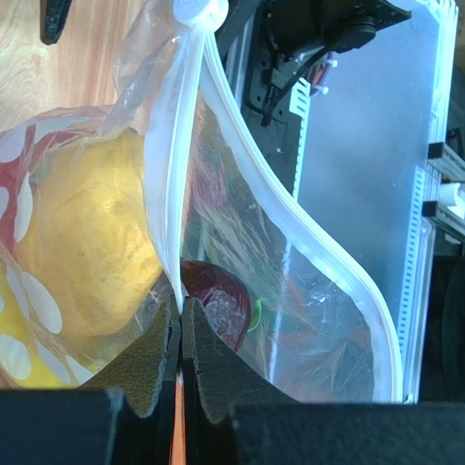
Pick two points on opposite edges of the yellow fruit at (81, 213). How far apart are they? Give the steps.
Actual size ≈ 7.6 cm
Edge pixels: (72, 148), (98, 335)
Size in pixels = √((98 − 72)² + (335 − 148)²) = 189 px
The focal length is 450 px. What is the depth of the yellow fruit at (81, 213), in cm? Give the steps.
Distance = focal length × actual size ÷ size in pixels = 450 × 7.6 ÷ 189 = 18.1 cm
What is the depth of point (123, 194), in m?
0.170
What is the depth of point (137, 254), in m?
0.171
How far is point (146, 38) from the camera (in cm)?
15.8
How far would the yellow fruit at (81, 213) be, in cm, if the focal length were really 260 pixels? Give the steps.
Distance = focal length × actual size ÷ size in pixels = 260 × 7.6 ÷ 189 = 10.5 cm
